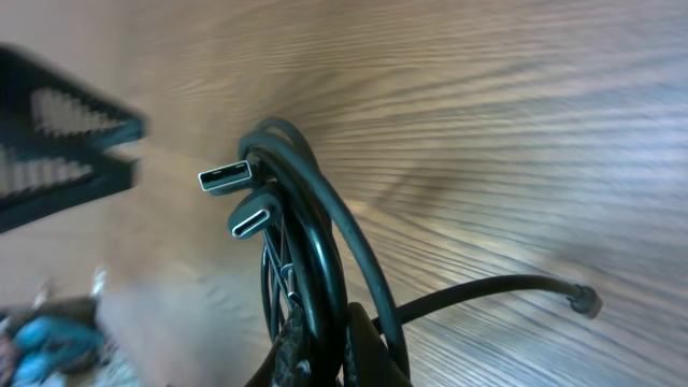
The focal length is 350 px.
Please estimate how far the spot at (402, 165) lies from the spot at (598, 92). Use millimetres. 137 millimetres
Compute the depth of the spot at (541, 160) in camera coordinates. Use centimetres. It's about 22.2 centimetres away.
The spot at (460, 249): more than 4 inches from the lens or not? Yes
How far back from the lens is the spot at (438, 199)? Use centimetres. The depth is 26.7 centimetres.
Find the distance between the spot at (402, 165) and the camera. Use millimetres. I'd estimate 289 millimetres.
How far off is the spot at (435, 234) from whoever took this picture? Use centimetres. Looks like 26.7 centimetres.
